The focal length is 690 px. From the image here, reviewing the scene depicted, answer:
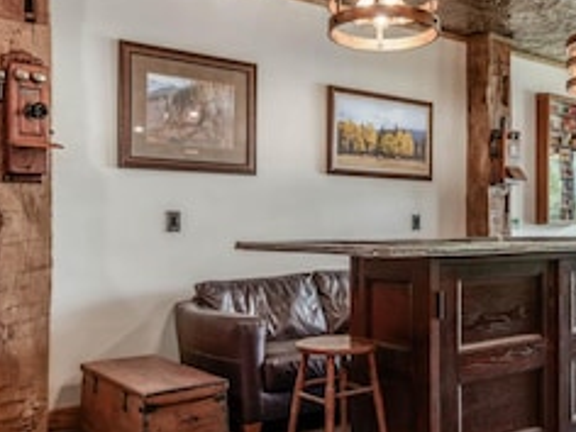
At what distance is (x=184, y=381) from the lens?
3333 mm

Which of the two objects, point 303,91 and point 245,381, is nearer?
point 245,381

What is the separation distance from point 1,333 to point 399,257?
220 centimetres

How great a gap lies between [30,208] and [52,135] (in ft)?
1.59

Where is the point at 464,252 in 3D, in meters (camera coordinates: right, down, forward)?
(0.68, 0.14, 2.53)

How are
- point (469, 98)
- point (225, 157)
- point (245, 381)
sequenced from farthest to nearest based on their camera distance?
point (469, 98) → point (225, 157) → point (245, 381)

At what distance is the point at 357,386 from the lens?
2.81 metres

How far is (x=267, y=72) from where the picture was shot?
4.86 metres

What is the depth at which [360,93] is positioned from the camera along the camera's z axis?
526cm

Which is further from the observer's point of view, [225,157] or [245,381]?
[225,157]

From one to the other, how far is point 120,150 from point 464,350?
8.13 ft

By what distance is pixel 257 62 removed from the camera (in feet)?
15.8

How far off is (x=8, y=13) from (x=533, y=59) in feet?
15.5

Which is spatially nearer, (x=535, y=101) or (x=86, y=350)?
(x=86, y=350)

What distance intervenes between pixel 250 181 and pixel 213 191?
0.29 metres

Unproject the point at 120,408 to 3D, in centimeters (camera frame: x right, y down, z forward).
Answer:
(-79, 94, 337)

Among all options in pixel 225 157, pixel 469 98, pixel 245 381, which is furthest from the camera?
pixel 469 98

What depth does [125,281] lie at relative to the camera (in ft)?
13.8

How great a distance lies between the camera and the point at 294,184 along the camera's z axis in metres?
4.94

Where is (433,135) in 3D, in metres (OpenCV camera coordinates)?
(1.25, -0.67, 5.73)

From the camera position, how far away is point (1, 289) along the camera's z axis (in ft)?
11.9

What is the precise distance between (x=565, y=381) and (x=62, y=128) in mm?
2993

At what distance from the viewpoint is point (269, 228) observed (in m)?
4.83
